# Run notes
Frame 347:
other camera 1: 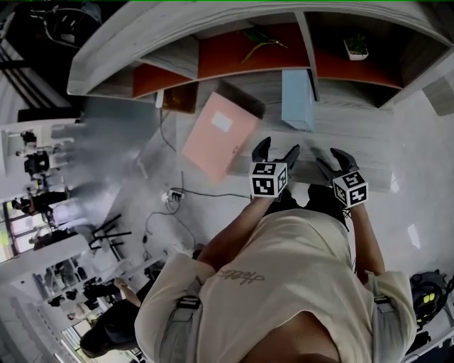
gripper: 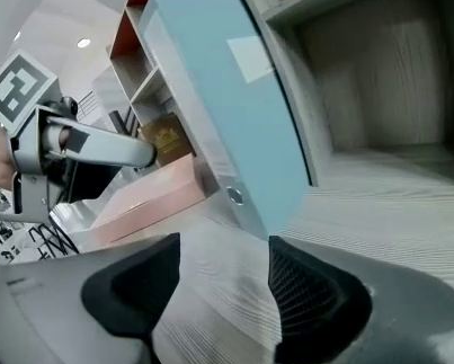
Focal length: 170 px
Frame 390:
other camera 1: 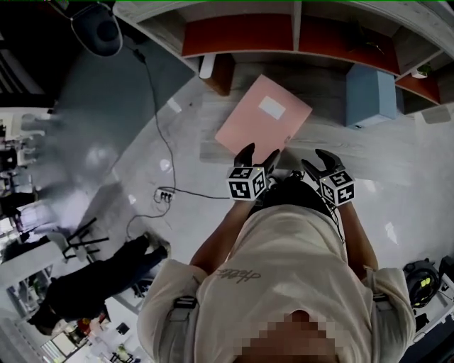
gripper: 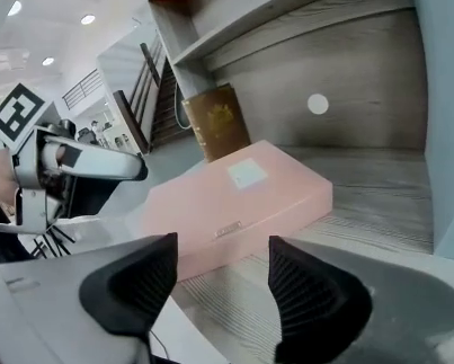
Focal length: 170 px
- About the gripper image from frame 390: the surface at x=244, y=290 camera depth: 20.9 cm
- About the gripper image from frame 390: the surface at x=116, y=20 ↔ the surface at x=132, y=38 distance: 66.8 cm
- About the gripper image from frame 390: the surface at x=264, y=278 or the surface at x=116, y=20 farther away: the surface at x=116, y=20
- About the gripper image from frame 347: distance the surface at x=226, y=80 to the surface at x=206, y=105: 3.6 cm
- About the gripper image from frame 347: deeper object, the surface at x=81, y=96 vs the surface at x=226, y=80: the surface at x=81, y=96
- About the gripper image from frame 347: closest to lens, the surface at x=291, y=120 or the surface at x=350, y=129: the surface at x=291, y=120
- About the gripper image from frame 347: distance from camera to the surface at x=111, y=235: 38.9 cm
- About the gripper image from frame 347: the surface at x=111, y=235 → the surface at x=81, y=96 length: 566.1 cm
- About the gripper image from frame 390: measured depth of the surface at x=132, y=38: 287.9 cm
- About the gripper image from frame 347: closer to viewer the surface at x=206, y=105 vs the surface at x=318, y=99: the surface at x=206, y=105
